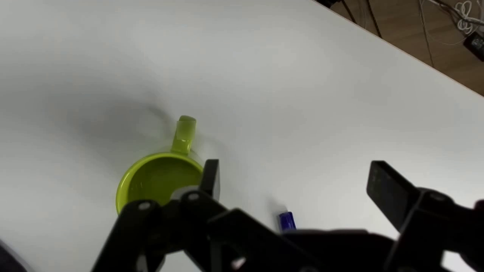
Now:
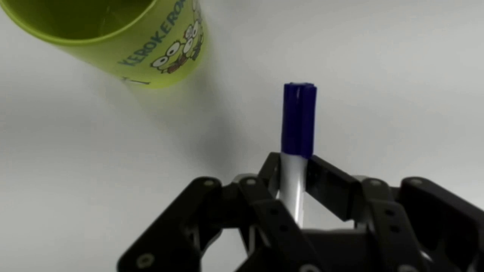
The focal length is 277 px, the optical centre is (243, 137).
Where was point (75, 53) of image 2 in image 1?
hidden
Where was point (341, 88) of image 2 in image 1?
[288, 197]
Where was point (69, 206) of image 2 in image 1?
out of view
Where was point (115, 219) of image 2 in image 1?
out of view
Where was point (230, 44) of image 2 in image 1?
[223, 178]
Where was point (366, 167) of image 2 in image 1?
hidden
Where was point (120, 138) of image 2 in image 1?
hidden
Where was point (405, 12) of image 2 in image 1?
[320, 150]
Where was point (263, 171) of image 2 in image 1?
on the gripper
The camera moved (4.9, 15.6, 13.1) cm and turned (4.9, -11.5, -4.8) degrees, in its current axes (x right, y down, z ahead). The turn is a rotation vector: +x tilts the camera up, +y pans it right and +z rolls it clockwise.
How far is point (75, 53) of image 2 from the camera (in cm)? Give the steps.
Match in image 1: hidden, so can't triangulate
Depth by eye: about 12.9 cm
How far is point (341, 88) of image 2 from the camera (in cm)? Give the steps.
Match in image 1: (288, 197)
Lens distortion: small
Corrected for the turn = (288, 197) rotated by (-4.9, 11.5, 4.8) degrees = (343, 233)
Parallax in y = 233 - 88 = 145 px
Pixels from centre = 233 - 137 = 96 px
Depth = (focal length * move down - pixels from centre * move ahead) / parallax = (277 * 15.6 - 96 * 13.1) / 145 = (4321.2 - 1257.6) / 145 = 3063.6 / 145 = 21.1 cm
